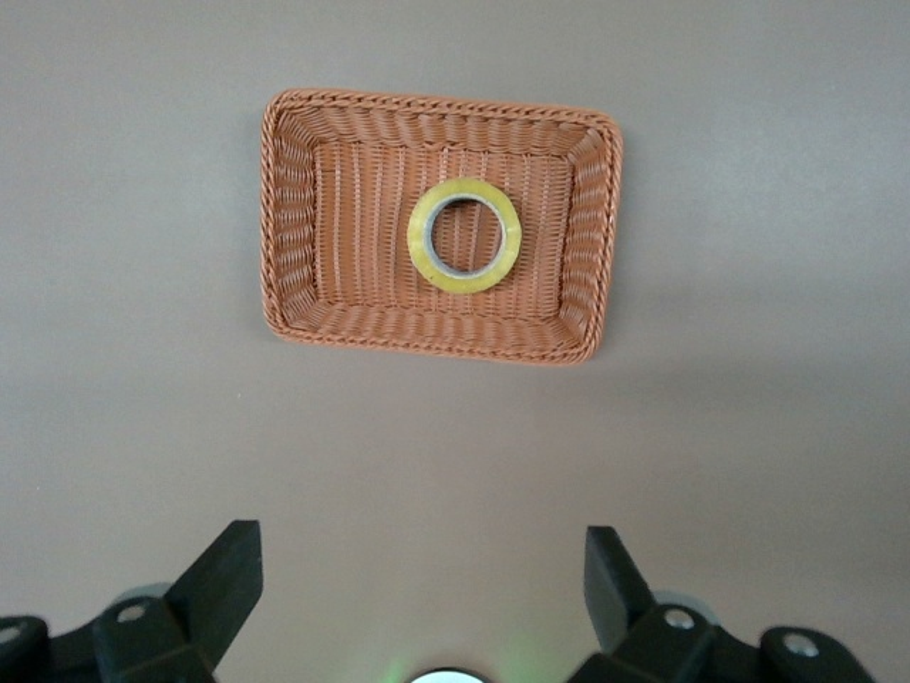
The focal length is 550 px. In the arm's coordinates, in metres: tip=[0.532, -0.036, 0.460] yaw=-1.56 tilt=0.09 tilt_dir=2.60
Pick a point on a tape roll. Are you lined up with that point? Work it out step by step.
Tape roll: pixel (452, 281)
Where the gripper would land: (469, 340)
Offset right in the picture: about -0.016 m
Offset up in the picture: about 0.061 m
Picture right, in the arm's axes = (cos(yaw), sin(yaw)) = (cos(-1.56), sin(-1.56)) = (0.011, -1.000)
Picture up, in the arm's axes = (-sin(yaw), cos(yaw)) = (1.000, 0.011)
Move = offset right * picture right + offset up * picture up = -0.016 * (0.011, -1.000) + 0.061 * (1.000, 0.011) = (0.061, 0.017) m
Target = tip + move = (0.532, -0.036) + (0.061, 0.017) = (0.593, -0.019) m
Distance to move = sqrt(0.061^2 + 0.017^2) = 0.063 m
Lined up (within 0.02 m)? 0.063 >= 0.02, so no
